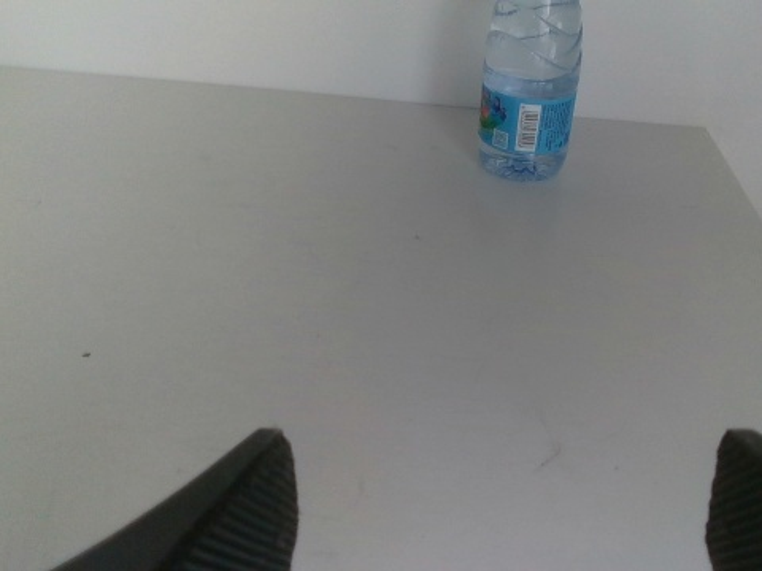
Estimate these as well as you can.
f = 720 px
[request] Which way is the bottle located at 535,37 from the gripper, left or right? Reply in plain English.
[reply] With respect to the fingers, the bottle located at 535,37 is located on the right.
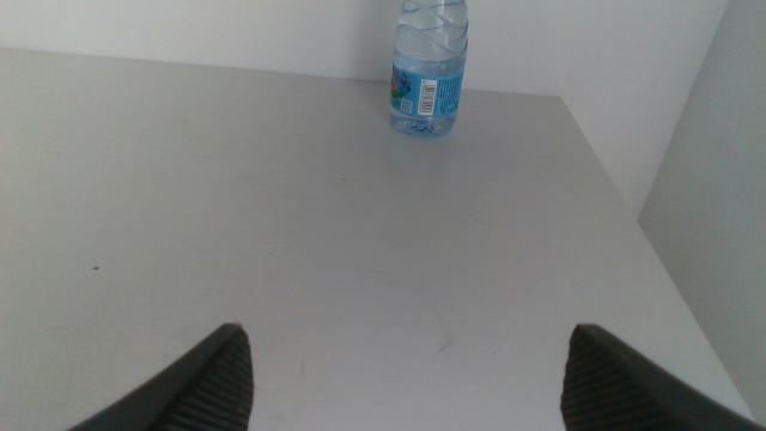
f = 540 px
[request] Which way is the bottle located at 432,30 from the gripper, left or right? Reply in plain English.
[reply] With respect to the fingers, the bottle located at 432,30 is located on the right.
